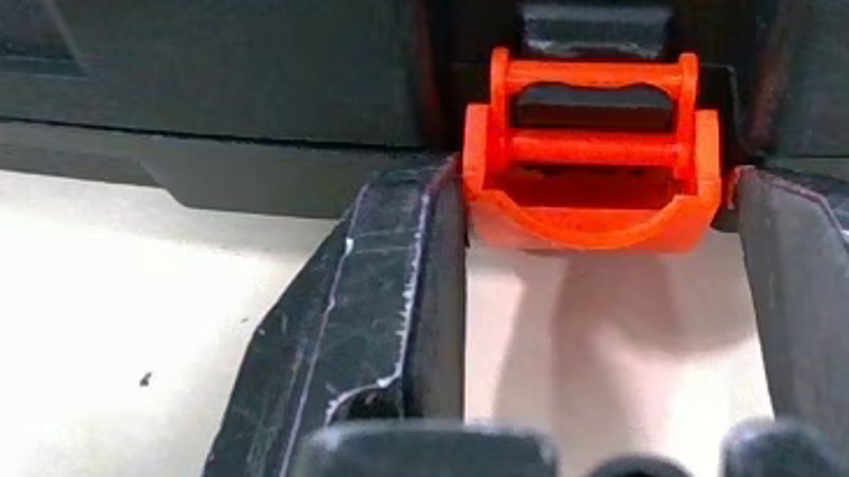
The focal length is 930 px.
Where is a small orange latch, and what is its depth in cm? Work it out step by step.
Pixel: (589, 154)
Endpoints: (464, 146), (722, 156)
Size in the image = sqrt((722 - 464)^2 + (156 - 146)^2) = 258 px
Actual size ≈ 2.7 cm
Depth = focal length * actual size / size in the image = 930 * 2.7 / 258 = 9.7 cm
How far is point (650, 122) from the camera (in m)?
0.098
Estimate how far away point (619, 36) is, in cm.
9.7
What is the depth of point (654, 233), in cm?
10.3
